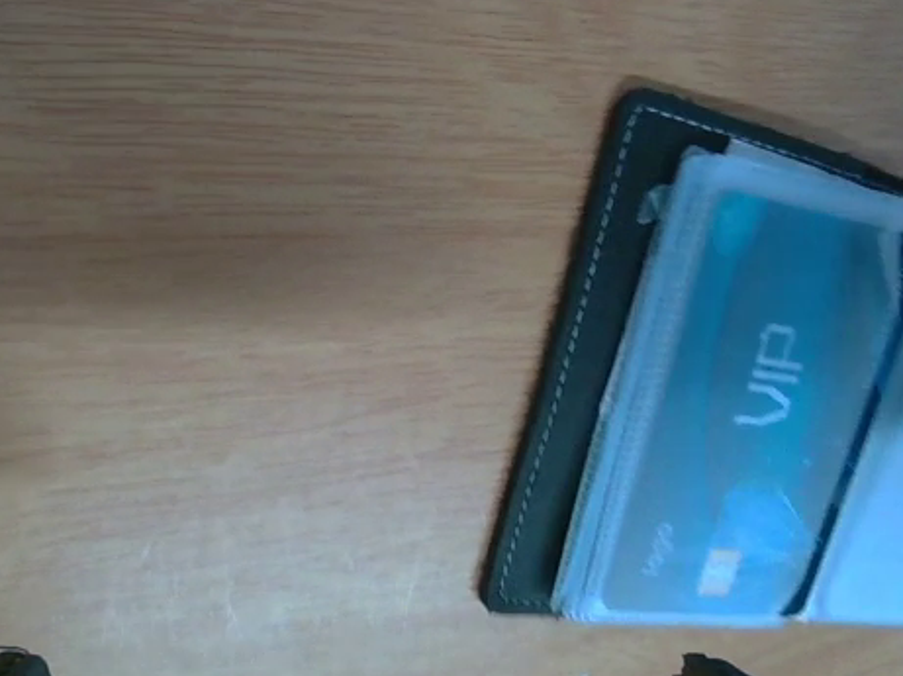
From where the picture was taken, the thin pale blue credit card is about 15 cm away.
The estimated length of the thin pale blue credit card is 9 cm.
